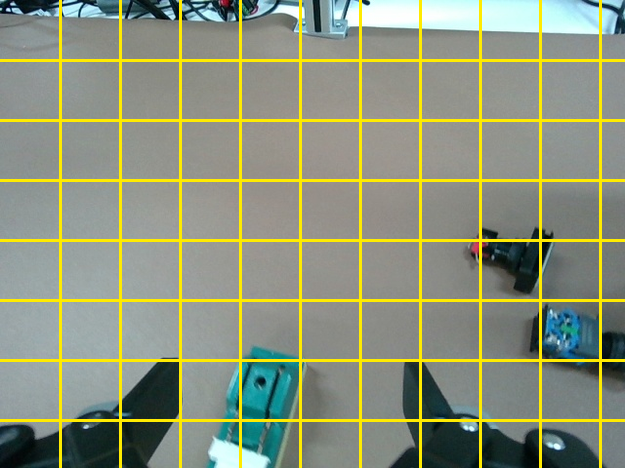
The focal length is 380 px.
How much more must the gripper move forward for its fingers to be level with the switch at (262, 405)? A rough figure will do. 9 centimeters.
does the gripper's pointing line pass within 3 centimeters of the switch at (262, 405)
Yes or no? No.
